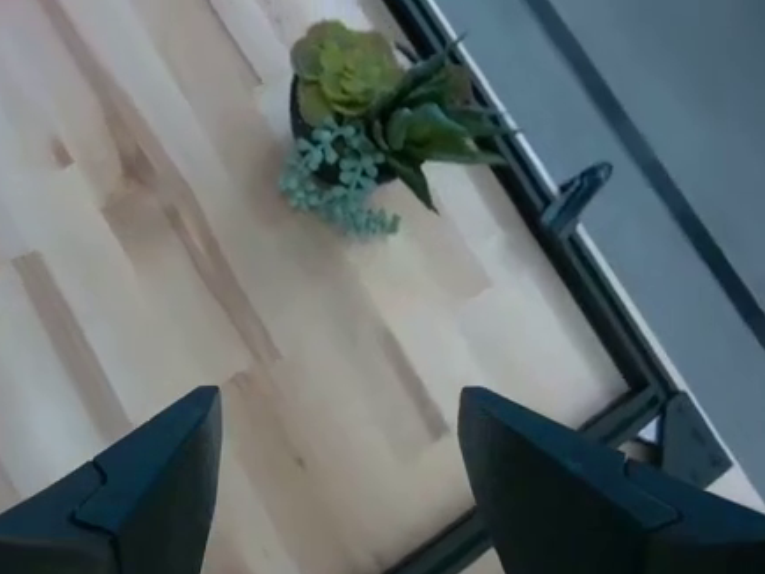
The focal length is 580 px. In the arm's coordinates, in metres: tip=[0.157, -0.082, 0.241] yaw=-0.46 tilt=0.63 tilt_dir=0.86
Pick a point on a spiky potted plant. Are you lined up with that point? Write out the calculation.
Spiky potted plant: at (384, 113)
Spot straight below the gripper: (245, 447)
Error right in the picture ≈ 0.068 m
Error up in the picture ≈ 0.188 m
Picture right, in the arm's axes = (cos(yaw), sin(yaw)) = (cos(-0.46), sin(-0.46)) = (0.896, -0.444)
Picture up, in the arm's axes = (-sin(yaw), cos(yaw)) = (0.444, 0.896)
Move = error right * picture right + error up * picture up = 0.068 * (0.896, -0.444) + 0.188 * (0.444, 0.896) = (0.144, 0.138) m
New position = tip + move = (0.157, -0.082) + (0.144, 0.138) = (0.301, 0.056) m
Distance to move = sqrt(0.144^2 + 0.138^2) = 0.199 m
Lined up (within 0.02 m)? 0.199 >= 0.02, so no
